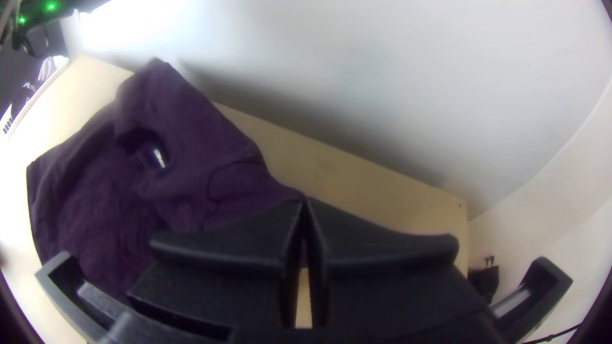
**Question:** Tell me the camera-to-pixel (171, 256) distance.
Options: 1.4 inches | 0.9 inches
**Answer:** 1.4 inches

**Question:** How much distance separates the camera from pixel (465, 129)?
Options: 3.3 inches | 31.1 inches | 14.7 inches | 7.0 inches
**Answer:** 14.7 inches

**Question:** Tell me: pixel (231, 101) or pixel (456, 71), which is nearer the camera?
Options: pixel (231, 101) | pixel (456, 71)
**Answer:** pixel (456, 71)

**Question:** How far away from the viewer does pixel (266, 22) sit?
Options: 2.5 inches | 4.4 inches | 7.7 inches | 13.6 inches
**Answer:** 13.6 inches

